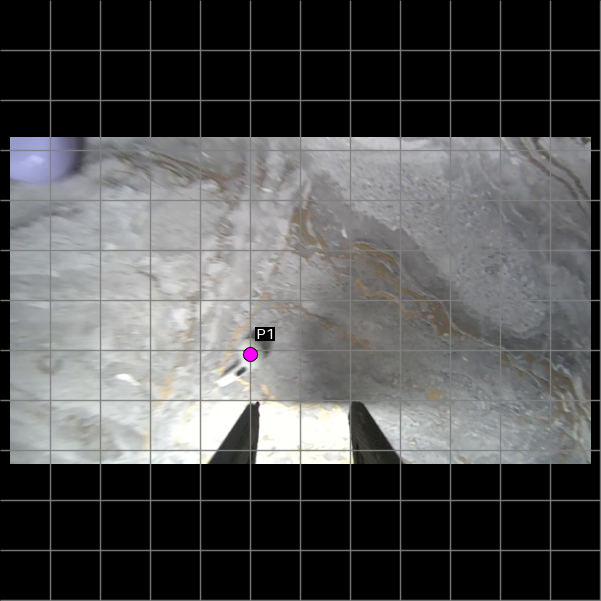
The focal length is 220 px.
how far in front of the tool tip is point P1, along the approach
Roughly 45 mm.
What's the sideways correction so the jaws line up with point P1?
Maybe 32 mm to the left.
